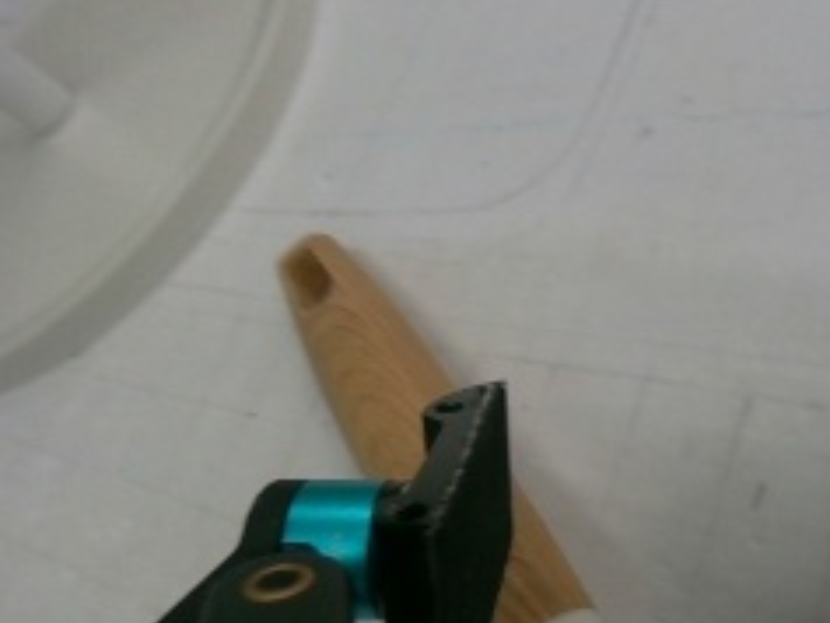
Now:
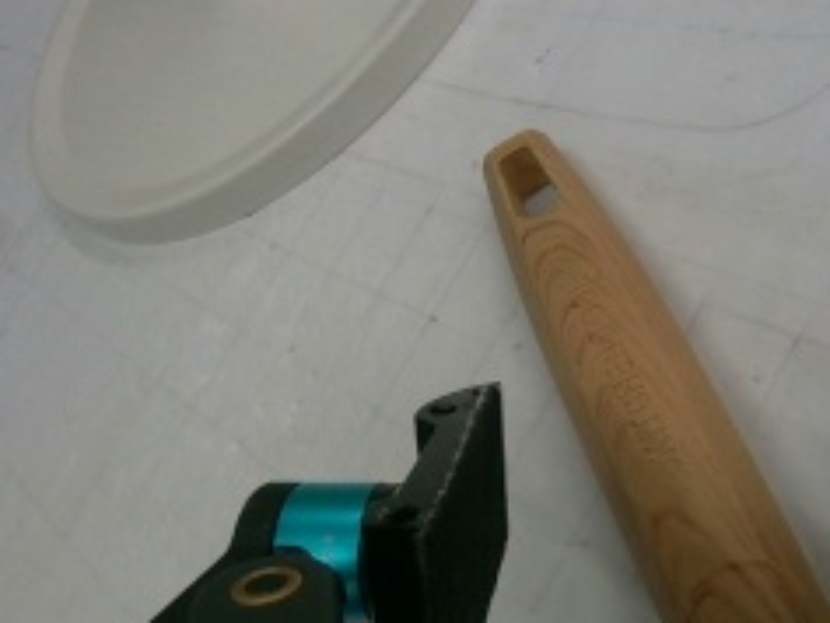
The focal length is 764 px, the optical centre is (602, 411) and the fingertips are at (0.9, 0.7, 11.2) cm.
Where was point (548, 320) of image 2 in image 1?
[339, 389]
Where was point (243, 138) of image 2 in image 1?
[61, 284]
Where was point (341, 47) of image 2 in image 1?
[147, 189]
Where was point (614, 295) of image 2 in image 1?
[381, 359]
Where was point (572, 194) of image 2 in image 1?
[347, 281]
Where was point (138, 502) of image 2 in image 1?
out of view
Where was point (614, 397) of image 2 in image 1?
[382, 444]
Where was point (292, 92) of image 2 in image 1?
[105, 236]
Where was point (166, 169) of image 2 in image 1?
out of view
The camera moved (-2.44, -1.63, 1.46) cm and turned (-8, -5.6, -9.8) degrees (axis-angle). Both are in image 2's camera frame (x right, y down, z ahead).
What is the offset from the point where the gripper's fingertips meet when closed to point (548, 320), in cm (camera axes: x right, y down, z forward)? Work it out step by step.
Match in image 1: (339, 389)
Lens distortion: small
Corrected for the turn = (339, 389) rotated by (8, 5.6, 9.8) degrees = (432, 246)
Parallax in x = 432 - 548 = -116 px
Pixels from centre = 432 - 602 = -170 px
Depth = (focal length × move right - pixels from centre × move ahead) / parallax = (764 × (-2.44) - (-170) × 1.46) / (-116) = (-1864.16 - (-248.2)) / (-116) = -1615.96 / (-116) = 13.9 cm
Right of the camera = (x - centre x) × depth / focal length = (548 - 602) × 13.9 / 764 = -1.0 cm
Down from the camera = (y - centre y) × depth / focal length = (320 - 411) × 13.9 / 764 = -1.7 cm
From the fingertips = (right, down, depth) - fingertips = (-1.0, -1.7, 13.9) - (0.9, 0.7, 11.2) = (-1.9, -2.4, 2.7) cm
Between the fingers? no
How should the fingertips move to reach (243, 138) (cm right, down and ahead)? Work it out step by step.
Match in image 1: (61, 284)
Lens distortion: small
Corrected for the turn = (61, 284) rotated by (8, 5.6, 9.8) degrees = (184, 99)
Parallax in x = 184 - 243 = -59 px
Pixels from centre = 184 - 602 = -418 px
Depth = (focal length × move right - pixels from centre × move ahead) / parallax = (764 × (-2.44) - (-418) × 1.46) / (-59) = (-1864.16 - (-610.28)) / (-59) = -1253.88 / (-59) = 21.3 cm
Right of the camera = (x - centre x) × depth / focal length = (243 - 602) × 21.3 / 764 = -10.0 cm
Down from the camera = (y - centre y) × depth / focal length = (138 - 411) × 21.3 / 764 = -7.6 cm
From the fingertips = (right, down, depth) - fingertips = (-10.0, -7.6, 21.3) - (0.9, 0.7, 11.2) = (-10.9, -8.3, 10.1) cm
Between the fingers? no
